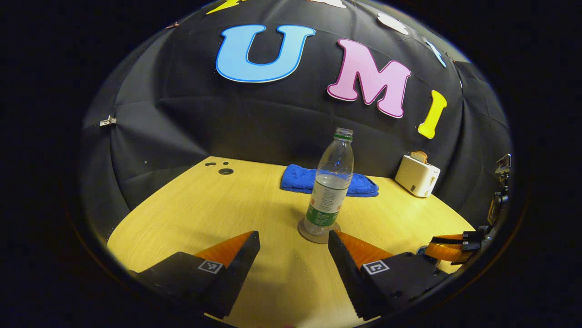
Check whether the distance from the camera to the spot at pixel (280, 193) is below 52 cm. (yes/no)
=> yes
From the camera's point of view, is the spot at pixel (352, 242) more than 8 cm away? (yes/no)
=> yes
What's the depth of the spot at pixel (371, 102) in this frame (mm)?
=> Estimated at 409 mm.
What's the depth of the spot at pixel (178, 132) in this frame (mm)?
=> Maybe 405 mm.
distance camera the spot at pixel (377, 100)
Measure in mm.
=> 408 mm from the camera.
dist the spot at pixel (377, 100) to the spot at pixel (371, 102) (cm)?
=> About 3.2 cm.
